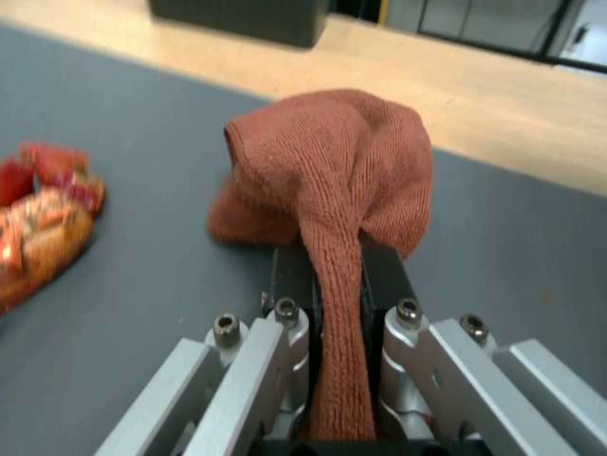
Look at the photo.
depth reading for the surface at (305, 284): 4 inches
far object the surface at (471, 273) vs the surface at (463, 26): The surface at (463, 26)
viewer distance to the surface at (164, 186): 9 inches
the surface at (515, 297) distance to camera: 7 inches
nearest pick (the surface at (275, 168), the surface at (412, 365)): The surface at (412, 365)
